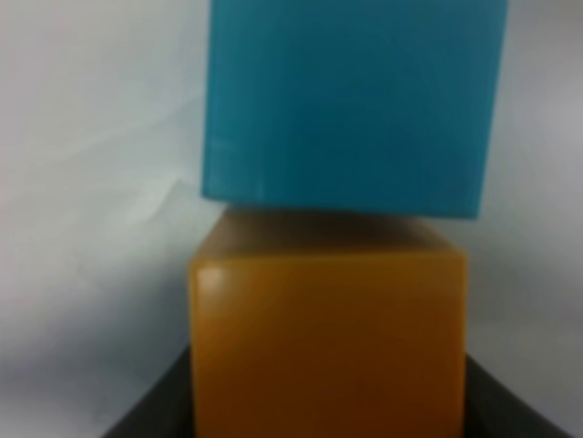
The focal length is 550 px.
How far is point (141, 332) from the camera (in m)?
0.133
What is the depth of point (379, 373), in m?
0.085
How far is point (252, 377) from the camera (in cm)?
8.5
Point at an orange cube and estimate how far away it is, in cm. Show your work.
Pixel: (328, 346)
Endpoints: (191, 323), (464, 323)
Size in pixels = 464 - 191 = 273 px
True size ~ 4.1 cm
Distance from the camera = focal length * true size / size in pixels = 550 * 4.1 / 273 = 8.3 cm
